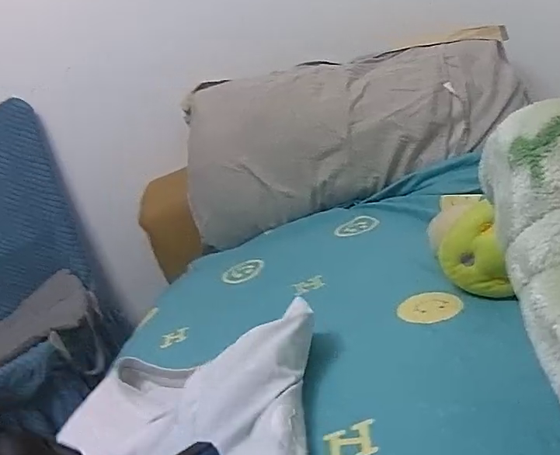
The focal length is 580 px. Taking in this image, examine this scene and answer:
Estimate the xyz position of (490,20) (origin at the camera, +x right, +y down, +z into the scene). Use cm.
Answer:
(43.8, -47.1, 116.2)

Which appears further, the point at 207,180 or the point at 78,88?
the point at 78,88

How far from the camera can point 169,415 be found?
0.537 meters

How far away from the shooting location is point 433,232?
2.267 ft

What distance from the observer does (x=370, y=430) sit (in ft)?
1.380

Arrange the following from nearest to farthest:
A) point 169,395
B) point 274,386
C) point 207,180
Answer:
point 274,386, point 169,395, point 207,180

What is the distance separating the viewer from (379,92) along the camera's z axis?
1.045 meters

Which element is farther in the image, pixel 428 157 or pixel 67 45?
pixel 67 45

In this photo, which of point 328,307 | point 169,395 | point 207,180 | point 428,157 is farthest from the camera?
point 207,180

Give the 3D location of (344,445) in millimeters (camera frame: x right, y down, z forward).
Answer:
(45, 164, 414)

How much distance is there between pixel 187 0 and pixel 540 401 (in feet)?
3.698

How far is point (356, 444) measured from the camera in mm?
410

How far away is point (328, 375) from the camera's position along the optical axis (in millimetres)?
531

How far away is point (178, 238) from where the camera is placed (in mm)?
1197

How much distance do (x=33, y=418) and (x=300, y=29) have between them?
37.73 inches

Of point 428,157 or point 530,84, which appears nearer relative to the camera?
point 428,157

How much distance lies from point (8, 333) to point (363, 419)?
97.5cm

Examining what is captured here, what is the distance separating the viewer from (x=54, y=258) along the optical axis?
1336 mm

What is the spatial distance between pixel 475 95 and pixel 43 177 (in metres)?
0.982

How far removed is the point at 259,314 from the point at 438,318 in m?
0.271

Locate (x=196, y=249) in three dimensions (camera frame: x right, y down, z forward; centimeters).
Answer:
(-17.3, 4.2, 119.1)

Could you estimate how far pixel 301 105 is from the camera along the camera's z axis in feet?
3.530

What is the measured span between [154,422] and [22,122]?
101.3cm
